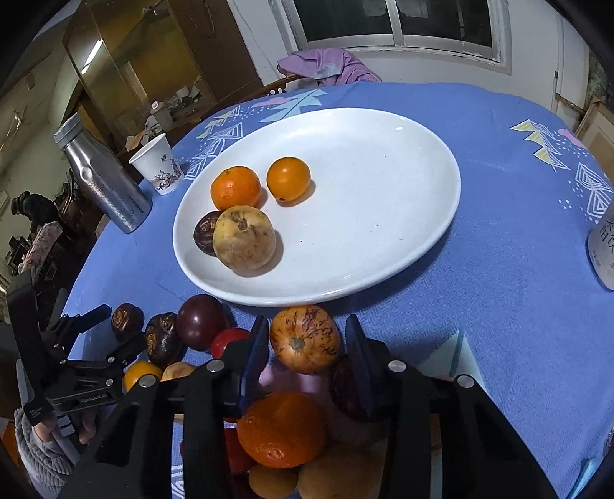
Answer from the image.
How far is the speckled orange fruit near [304, 339] away from the white plate near [368, 238] in millimetres?
86
the depth at the white plate near [368, 238] in millimetres?
163
Who's farther from the camera here, the speckled orange fruit near [304, 339] or point [225, 288]?
point [225, 288]
How far does the camera sit from point [305, 412] in millimetres?
95
